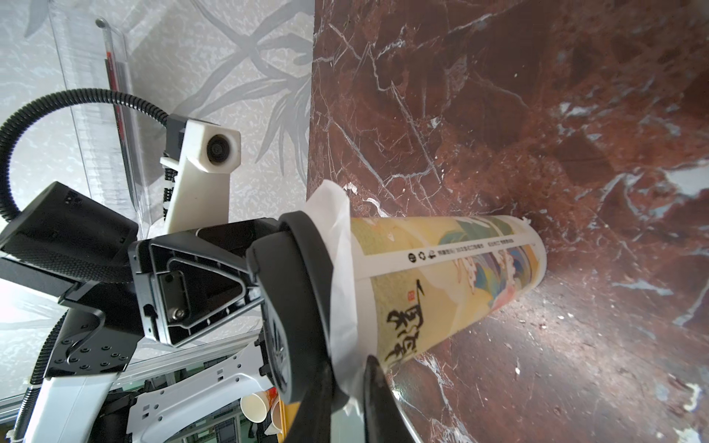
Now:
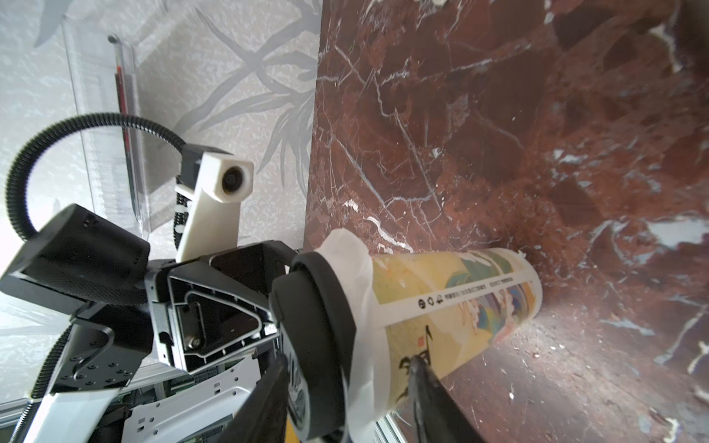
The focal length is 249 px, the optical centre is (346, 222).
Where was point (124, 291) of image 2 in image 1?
[109, 267]
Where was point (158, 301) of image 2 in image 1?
[142, 272]
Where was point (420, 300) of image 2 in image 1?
[410, 254]
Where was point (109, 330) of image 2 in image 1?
[99, 312]
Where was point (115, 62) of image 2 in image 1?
[104, 48]
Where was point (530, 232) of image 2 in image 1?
[535, 195]
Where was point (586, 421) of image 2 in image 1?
[597, 392]
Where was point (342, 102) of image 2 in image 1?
[339, 82]
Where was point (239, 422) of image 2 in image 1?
on the gripper
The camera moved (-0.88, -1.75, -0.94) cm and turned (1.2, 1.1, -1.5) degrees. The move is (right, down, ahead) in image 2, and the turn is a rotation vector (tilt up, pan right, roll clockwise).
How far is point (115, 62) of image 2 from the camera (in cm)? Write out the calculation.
In image 1: (104, 48)
Lens distortion: small, but non-square pixels can throw off triangulation
Estimated depth ≈ 36.1 cm
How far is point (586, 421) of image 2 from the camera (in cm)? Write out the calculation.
In image 1: (597, 392)
Lens distortion: small, but non-square pixels can throw off triangulation
Estimated depth ≈ 16.9 cm
